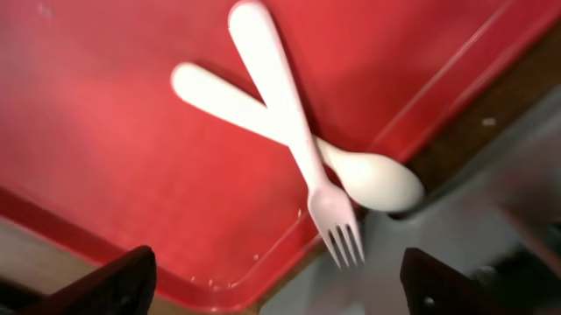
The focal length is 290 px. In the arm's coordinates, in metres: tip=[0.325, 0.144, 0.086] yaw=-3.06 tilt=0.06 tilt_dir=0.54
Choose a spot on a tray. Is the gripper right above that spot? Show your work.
Tray: at (135, 171)
Going straight down, the gripper lands at: (287, 148)
Gap right in the image: about -0.105 m
Gap up in the image: about -0.023 m
Image right, in the arm's axes = (cos(yaw), sin(yaw)) = (cos(-3.06), sin(-3.06)) = (-0.997, -0.082)
Image up, in the arm's axes = (-sin(yaw), cos(yaw)) = (0.082, -0.997)
Move = gap right * image right + gap up * image up = -0.105 * (-0.997, -0.082) + (-0.023) * (0.082, -0.997) = (0.103, 0.032) m
Target = tip + move = (0.325, 0.144) + (0.103, 0.032) = (0.428, 0.176) m
Length of the move = sqrt(0.103^2 + 0.032^2) = 0.108 m
Lined up (within 0.02 m)? 0.108 >= 0.02, so no
